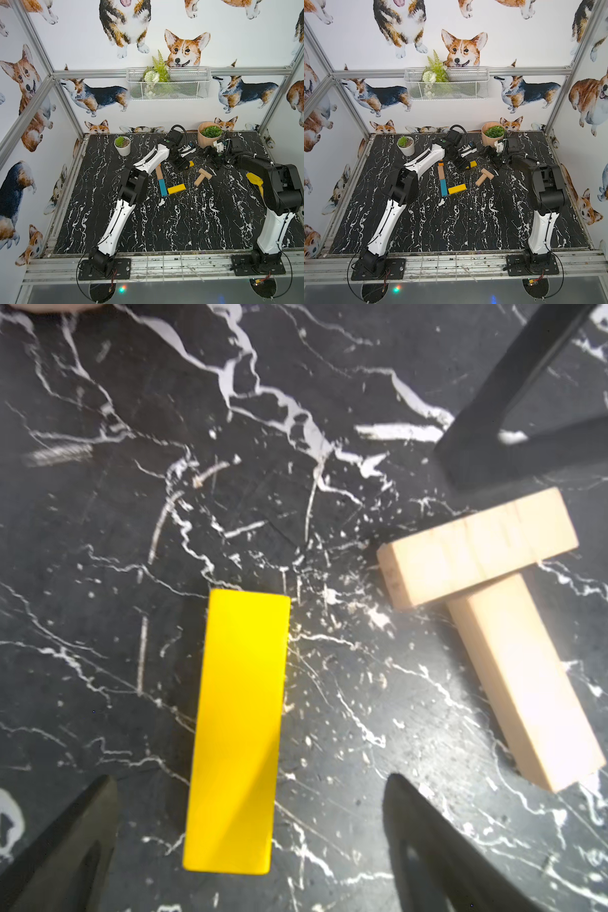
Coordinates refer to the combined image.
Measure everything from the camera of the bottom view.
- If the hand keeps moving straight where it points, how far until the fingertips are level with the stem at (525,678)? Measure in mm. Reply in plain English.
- Depth-wise, along the approach, the stem at (525,678) lies in front of the fingers by 41 millimeters.
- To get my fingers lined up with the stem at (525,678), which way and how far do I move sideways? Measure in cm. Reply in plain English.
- The lateral move that lines the hand up with the stem at (525,678) is 10.4 centimeters right.
